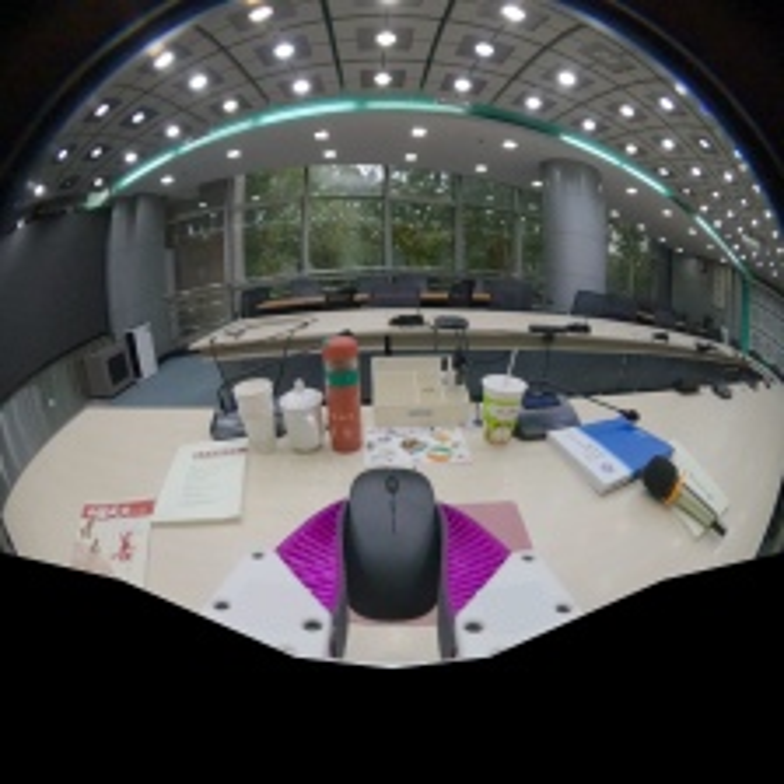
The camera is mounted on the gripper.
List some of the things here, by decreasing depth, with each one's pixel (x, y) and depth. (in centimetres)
1. beige storage box: [407, 390], 72.3 cm
2. colorful sticker sheet: [383, 446], 62.6 cm
3. white paper cup: [502, 397], 55.6 cm
4. white teapot: [302, 407], 55.5 cm
5. white paper cup: [253, 400], 53.9 cm
6. red thermos bottle: [337, 351], 53.4 cm
7. blue book: [607, 453], 51.0 cm
8. white paper booklet: [204, 481], 47.5 cm

